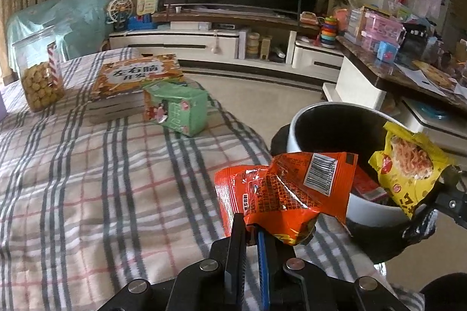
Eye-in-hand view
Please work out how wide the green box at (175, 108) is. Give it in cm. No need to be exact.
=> Side to side, the width of the green box at (175, 108) is about 5cm.
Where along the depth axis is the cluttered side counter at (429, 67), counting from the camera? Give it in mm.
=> Measured from the camera, the cluttered side counter at (429, 67) is 932mm away.
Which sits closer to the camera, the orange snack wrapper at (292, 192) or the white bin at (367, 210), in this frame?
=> Of the orange snack wrapper at (292, 192) and the white bin at (367, 210), the one in front from the camera's view is the orange snack wrapper.
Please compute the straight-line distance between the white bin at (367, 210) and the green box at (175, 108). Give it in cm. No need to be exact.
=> Going straight from the white bin at (367, 210) to the green box at (175, 108) covers 23cm.
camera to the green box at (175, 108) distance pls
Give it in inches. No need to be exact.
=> The green box at (175, 108) lies at roughly 10in from the camera.
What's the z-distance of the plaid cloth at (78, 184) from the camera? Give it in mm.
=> The camera sees the plaid cloth at (78, 184) at a depth of 196mm.
